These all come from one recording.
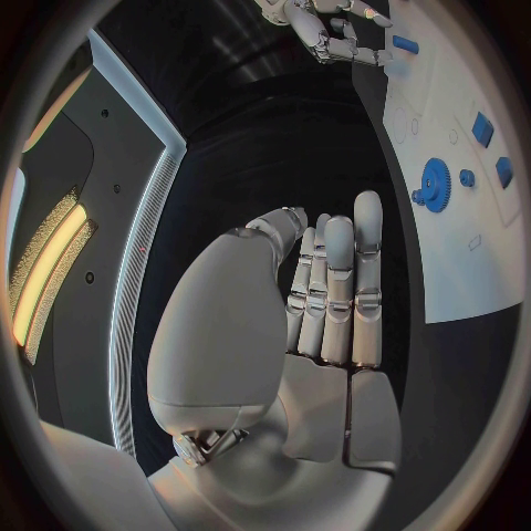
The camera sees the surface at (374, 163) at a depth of 0.63 metres.
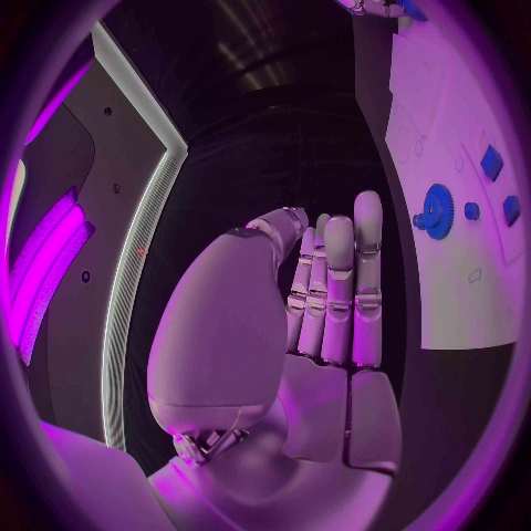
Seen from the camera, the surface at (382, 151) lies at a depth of 0.33 metres.
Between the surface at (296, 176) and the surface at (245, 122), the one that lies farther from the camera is the surface at (245, 122).
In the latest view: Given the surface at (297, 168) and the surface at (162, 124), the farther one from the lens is the surface at (162, 124).
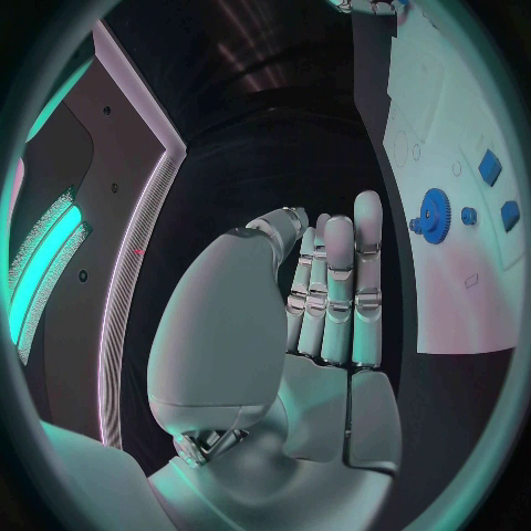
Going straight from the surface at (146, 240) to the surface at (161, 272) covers 0.49 metres.
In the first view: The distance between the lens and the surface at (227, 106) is 1.22 metres.
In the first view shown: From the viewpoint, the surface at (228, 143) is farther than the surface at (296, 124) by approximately 0.26 metres.
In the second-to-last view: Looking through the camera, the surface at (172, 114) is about 1.35 metres away.
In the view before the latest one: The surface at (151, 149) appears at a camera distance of 1.32 metres.
